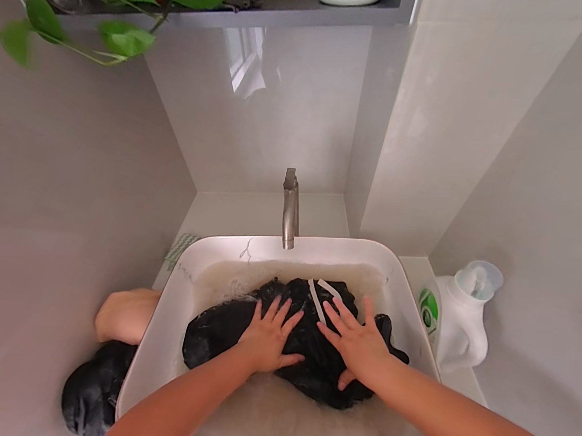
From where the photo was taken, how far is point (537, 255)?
39.3 cm

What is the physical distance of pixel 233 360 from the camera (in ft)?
1.31

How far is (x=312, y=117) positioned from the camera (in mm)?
704

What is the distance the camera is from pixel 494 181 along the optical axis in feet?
1.52

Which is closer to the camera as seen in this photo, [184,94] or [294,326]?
[294,326]

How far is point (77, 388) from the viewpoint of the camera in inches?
16.12

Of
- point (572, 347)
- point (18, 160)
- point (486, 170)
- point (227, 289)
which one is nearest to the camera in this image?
point (572, 347)

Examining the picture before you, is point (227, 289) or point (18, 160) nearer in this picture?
point (18, 160)

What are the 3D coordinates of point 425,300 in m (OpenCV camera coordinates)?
(0.274, 0.168, 0.499)

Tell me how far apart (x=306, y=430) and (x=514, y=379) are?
36.9 cm

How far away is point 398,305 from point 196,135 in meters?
0.71

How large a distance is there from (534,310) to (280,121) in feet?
2.25

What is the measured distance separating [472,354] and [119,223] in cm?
81.9

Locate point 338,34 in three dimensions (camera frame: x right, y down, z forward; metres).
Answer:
(0.107, -0.418, 0.555)

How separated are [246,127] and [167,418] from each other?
660mm

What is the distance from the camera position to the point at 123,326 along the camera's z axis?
0.48 meters

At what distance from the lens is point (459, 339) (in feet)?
1.41

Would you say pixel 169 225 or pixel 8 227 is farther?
pixel 169 225

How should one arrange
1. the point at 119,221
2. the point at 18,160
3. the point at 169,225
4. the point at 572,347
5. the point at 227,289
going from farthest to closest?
the point at 169,225 → the point at 119,221 → the point at 227,289 → the point at 18,160 → the point at 572,347

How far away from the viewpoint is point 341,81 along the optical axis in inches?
24.81

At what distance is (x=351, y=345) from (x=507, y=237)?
0.34 meters

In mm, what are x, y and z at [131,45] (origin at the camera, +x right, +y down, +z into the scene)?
(-183, -199, 281)

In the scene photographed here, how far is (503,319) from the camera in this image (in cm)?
43.9
